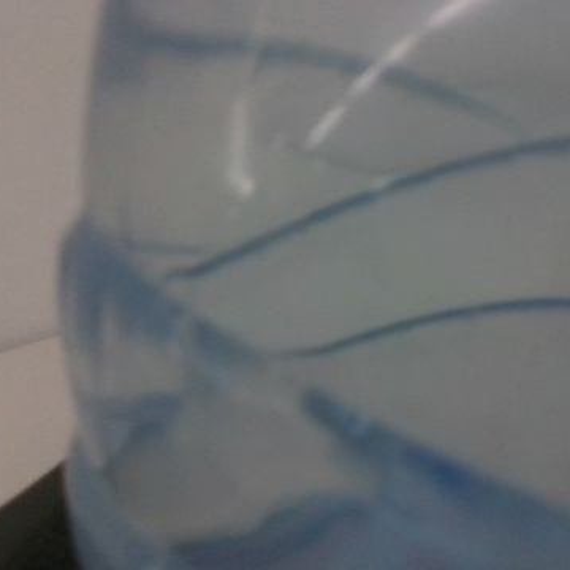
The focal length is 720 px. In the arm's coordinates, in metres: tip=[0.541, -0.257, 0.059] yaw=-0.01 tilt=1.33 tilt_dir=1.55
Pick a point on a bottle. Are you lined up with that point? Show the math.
Bottle: at (439, 301)
Spot straight below the gripper: (362, 557)
Error right in the image ≈ 0.032 m
Error up in the image ≈ 0.121 m
Image right, in the arm's axes = (cos(yaw), sin(yaw)) = (cos(-0.01), sin(-0.01)) = (1.000, -0.010)
Image up, in the arm's axes = (-sin(yaw), cos(yaw)) = (0.010, 1.000)
Move = error right · image right + error up · image up = 0.032 · (1.000, -0.010) + 0.121 · (0.010, 1.000) = (0.033, 0.121) m
Goal = tip + move = (0.541, -0.257) + (0.033, 0.121) = (0.574, -0.136) m
Length of the move = √(0.033² + 0.121²) = 0.125 m
Lined up (within 0.02 m)? 0.125 ≥ 0.02, so no
